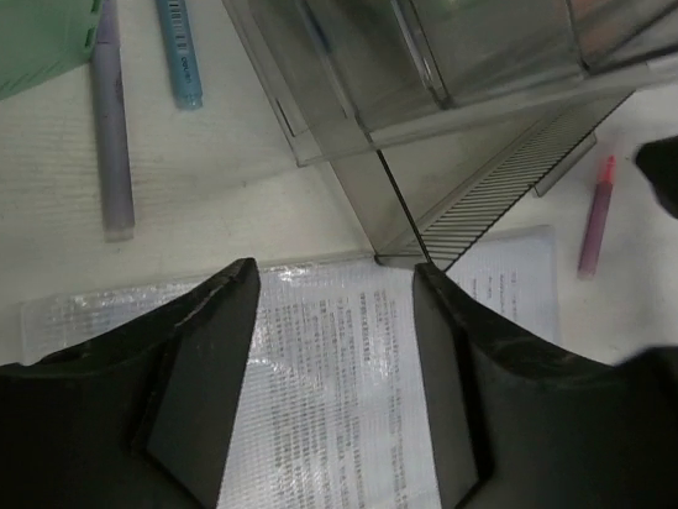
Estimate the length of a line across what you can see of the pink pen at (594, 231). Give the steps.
Real span ≈ 10.4 cm
Edges: (585, 278), (610, 156)
Apparent span = sqrt((610 - 585)^2 + (278 - 156)^2) = 125 px
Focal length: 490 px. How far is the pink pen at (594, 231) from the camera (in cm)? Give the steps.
Depth = focal length * real span / apparent span = 490 * 10.4 / 125 = 40.8 cm
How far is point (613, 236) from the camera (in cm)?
40.4
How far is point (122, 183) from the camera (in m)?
0.202
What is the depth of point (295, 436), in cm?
24.6
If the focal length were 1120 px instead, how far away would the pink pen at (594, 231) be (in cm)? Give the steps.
Depth = focal length * real span / apparent span = 1120 * 10.4 / 125 = 93.2 cm
